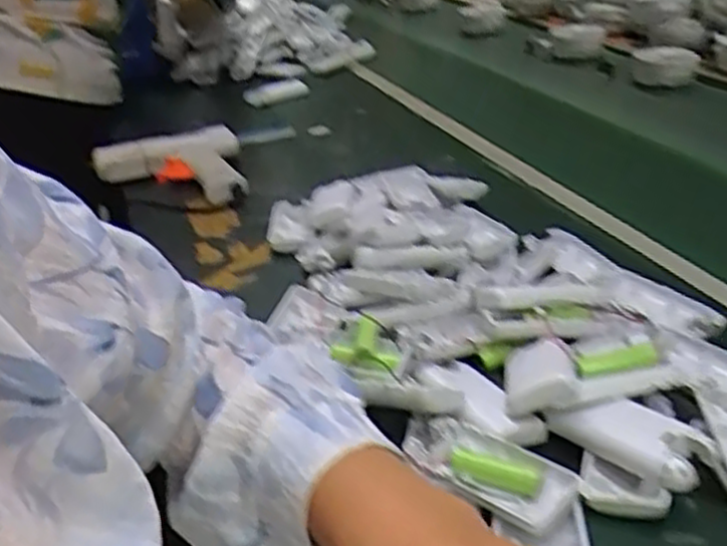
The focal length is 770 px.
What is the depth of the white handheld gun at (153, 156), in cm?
89.8
